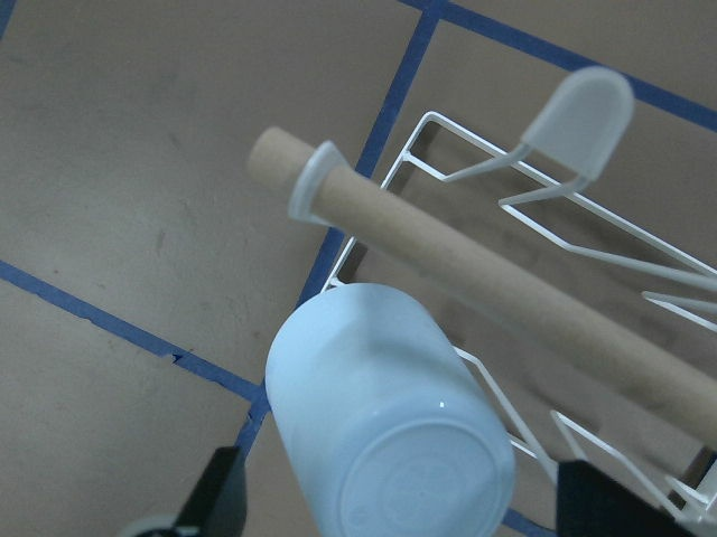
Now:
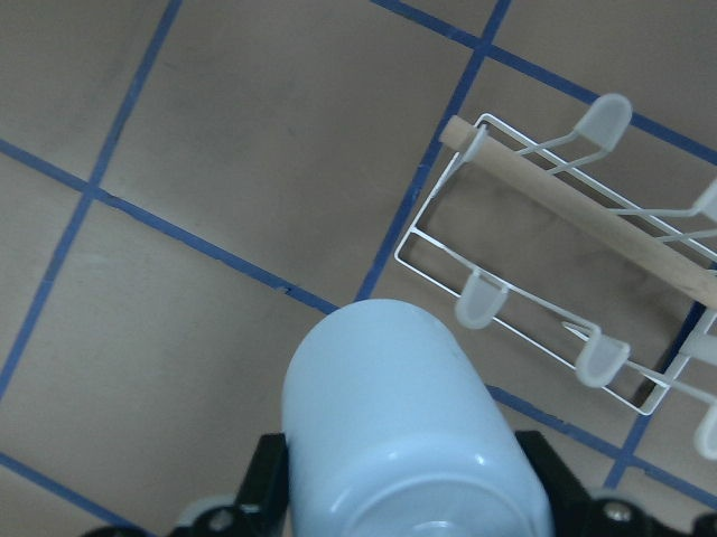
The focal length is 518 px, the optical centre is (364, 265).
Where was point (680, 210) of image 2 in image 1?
out of view
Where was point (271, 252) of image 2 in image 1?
[153, 306]
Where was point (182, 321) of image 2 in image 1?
[40, 402]
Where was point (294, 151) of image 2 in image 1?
[178, 167]
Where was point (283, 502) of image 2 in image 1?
on the gripper
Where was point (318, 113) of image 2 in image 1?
[210, 113]
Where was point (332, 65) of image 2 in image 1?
[226, 45]
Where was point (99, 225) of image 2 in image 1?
out of view
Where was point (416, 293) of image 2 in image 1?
hidden
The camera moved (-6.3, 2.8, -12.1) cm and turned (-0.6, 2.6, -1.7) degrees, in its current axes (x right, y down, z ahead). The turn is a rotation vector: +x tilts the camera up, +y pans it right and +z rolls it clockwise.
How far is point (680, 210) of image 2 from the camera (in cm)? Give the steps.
In image 1: out of view, so can't triangulate
Depth by eye ≈ 39.5 cm
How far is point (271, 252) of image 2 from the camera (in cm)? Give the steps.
In image 1: (153, 306)
Lens distortion: small
Without the rotation = (153, 306) rotated by (0.6, -2.6, 1.7) degrees = (124, 295)
Disparity in x = 124 - 271 = -147 px
Pixels from centre = 124 - 364 = -240 px
Depth = (focal length × move right - pixels from centre × move ahead) / disparity = (518 × (-6.3) - (-240) × (-12.1)) / (-147) = (-3263.4 - 2904) / (-147) = -6167.4 / (-147) = 42.0 cm
